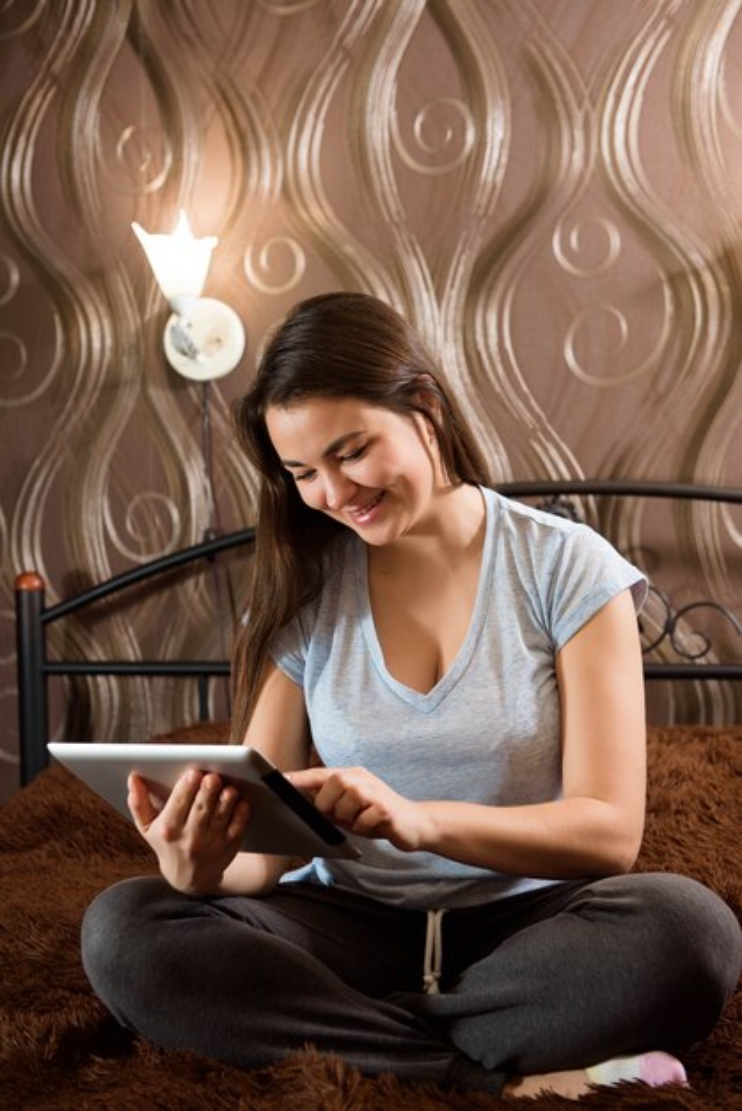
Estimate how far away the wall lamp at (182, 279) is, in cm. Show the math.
Opposite edges: (179, 213), (223, 378)
True size ≈ 34.3 cm
Size in pixels = √((223 − 179)² + (378 − 213)²) = 171 px
Focal length ≈ 1320 px
Distance from the camera = focal length × true size ÷ size in pixels = 1320 × 34.3 ÷ 171 = 264.8 cm
